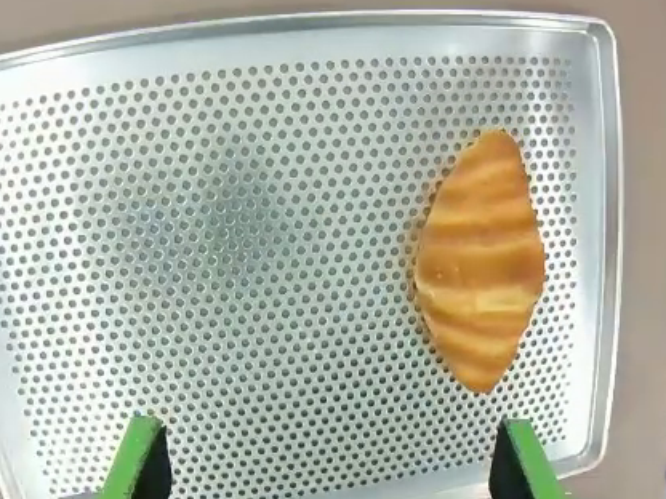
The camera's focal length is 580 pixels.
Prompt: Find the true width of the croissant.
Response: 7.1 cm.

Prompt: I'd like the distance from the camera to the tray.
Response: 30.2 cm.

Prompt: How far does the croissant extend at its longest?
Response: 14.4 cm.

